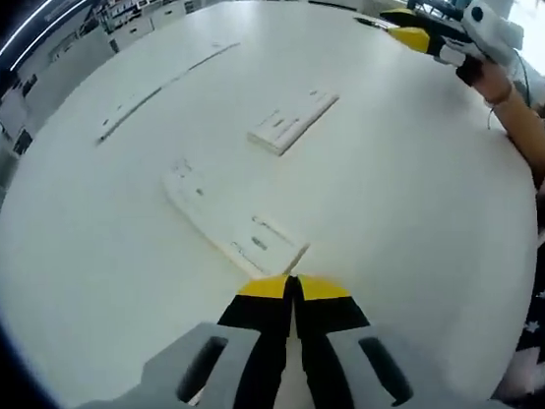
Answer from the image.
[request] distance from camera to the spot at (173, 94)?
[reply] 23.1cm
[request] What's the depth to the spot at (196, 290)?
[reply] 13.1cm
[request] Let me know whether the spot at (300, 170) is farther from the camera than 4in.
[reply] yep
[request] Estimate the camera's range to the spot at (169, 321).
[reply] 12.3cm
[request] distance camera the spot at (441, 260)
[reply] 12.1cm
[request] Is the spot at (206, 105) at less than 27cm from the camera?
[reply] yep
